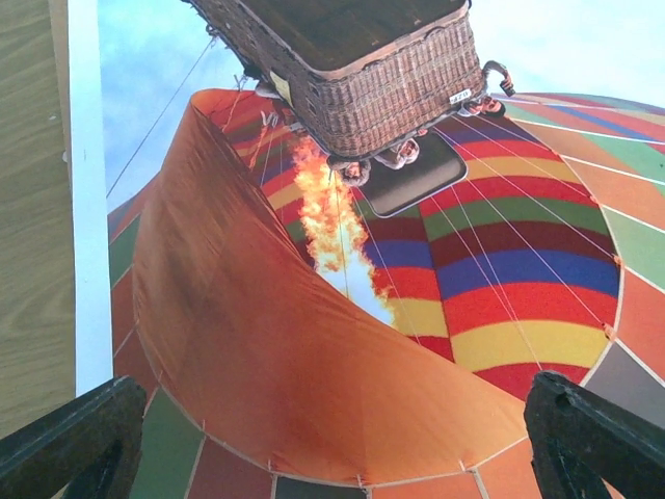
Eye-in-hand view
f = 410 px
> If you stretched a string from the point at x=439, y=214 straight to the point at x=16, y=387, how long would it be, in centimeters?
19.4 cm
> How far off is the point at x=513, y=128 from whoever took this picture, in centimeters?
16.5 cm
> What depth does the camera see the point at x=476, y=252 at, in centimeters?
15.6 cm
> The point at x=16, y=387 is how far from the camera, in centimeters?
17.5 cm
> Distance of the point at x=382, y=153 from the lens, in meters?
0.171 m
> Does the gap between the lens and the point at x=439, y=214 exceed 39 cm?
no
